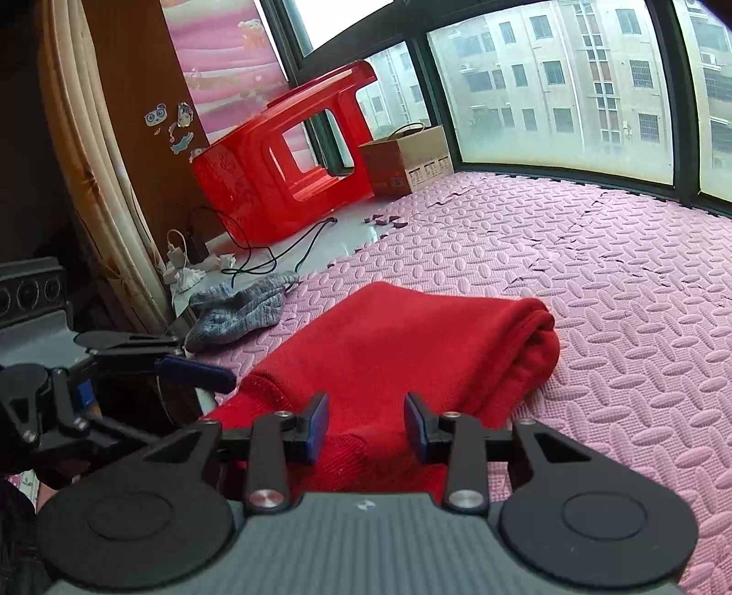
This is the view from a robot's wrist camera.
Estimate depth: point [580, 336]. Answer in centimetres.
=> about 24.9 centimetres
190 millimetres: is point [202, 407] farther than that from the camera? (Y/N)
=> Y
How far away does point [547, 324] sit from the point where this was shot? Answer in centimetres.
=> about 22.3 centimetres
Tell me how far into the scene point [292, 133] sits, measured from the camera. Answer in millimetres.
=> about 1132 millimetres
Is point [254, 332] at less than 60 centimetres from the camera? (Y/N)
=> Y
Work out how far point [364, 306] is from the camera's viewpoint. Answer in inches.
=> about 10.7 inches
